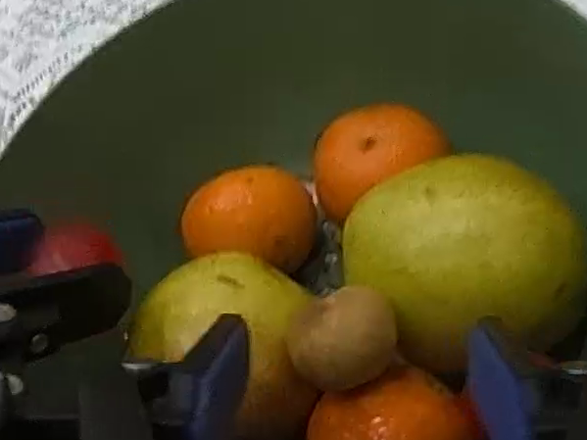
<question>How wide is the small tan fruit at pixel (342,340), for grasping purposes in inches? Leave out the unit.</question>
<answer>1.1</answer>
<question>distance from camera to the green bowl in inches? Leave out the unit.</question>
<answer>10.3</answer>
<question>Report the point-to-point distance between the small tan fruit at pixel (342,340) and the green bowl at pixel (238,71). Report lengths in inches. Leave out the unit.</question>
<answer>4.8</answer>
